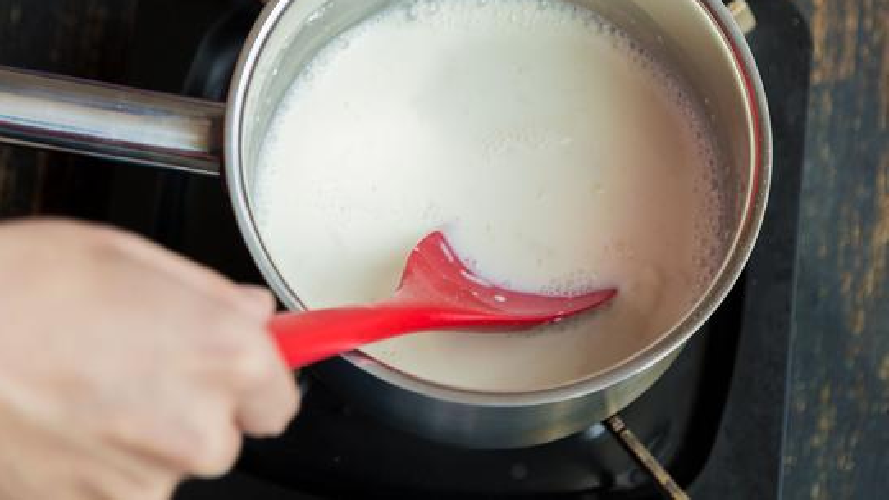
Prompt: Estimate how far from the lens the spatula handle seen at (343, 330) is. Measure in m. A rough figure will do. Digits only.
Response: 0.52

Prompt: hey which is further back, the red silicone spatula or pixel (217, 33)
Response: pixel (217, 33)

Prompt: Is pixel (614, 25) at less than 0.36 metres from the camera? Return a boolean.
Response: false

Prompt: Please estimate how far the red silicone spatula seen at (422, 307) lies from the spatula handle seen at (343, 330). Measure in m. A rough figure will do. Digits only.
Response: 0.06

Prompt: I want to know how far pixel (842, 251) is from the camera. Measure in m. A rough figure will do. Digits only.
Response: 0.71

